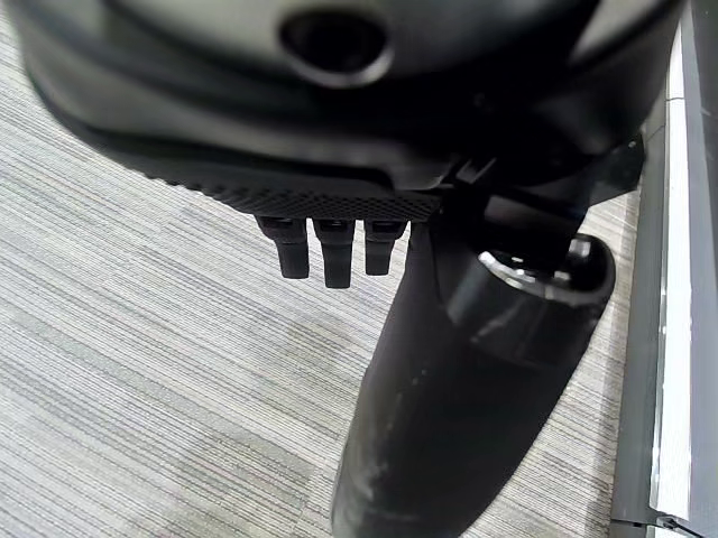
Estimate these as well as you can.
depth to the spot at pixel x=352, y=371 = 584 mm
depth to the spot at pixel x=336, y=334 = 604 mm
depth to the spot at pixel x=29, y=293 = 532 mm
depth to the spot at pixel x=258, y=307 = 596 mm
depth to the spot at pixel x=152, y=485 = 464 mm
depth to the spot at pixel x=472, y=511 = 88 mm
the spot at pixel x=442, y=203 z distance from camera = 67 mm
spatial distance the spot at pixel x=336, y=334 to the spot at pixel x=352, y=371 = 71 mm
